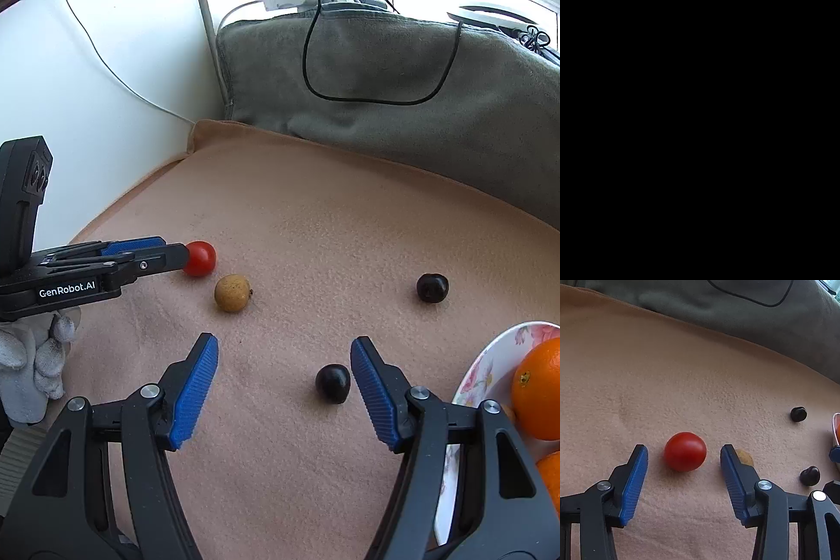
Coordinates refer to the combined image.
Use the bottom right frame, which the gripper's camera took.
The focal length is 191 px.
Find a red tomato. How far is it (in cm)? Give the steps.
Position in the image: (684, 452)
Edge pixels: (663, 452), (707, 452)
Apparent size = 707 − 663 = 44 px
True size ≈ 3.4 cm
Distance from the camera = focal length × true size / apparent size = 191 × 3.4 / 44 = 14.8 cm
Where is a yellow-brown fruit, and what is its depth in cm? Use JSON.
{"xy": [745, 457], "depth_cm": 15.2}
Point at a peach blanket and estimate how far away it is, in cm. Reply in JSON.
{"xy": [595, 395], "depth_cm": 16.2}
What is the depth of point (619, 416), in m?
0.159
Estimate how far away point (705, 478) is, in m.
0.149
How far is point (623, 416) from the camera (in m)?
0.160
